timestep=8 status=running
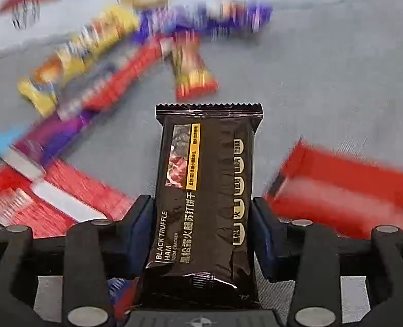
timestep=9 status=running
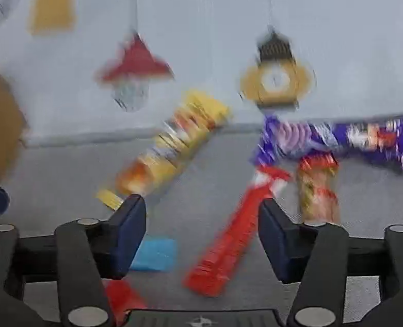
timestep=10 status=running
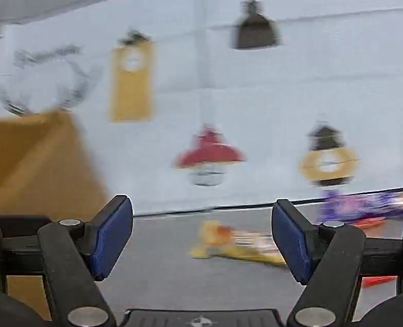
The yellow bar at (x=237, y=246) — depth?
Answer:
Approximately 359 mm.
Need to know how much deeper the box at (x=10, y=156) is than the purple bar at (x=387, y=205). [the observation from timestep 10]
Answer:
My estimate is 117 mm.
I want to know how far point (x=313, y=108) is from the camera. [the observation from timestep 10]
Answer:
I'd estimate 429 mm.
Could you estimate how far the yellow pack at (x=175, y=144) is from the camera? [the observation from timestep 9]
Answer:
It's roughly 294 mm from the lens.
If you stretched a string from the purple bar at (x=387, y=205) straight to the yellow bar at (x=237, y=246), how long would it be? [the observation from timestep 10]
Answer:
It comes to 144 mm.
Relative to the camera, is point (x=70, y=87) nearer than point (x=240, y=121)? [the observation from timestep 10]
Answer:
No.
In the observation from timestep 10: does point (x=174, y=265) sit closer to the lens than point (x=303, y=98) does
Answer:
Yes.
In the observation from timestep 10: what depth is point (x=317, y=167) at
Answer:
Looks like 405 mm.
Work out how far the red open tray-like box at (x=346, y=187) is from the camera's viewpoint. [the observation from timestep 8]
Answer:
It's 199 mm away.
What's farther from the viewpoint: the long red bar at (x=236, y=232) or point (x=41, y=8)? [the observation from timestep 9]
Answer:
Point (x=41, y=8) is further.
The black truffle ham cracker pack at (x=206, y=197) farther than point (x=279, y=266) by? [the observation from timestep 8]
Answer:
Close to 36 mm.
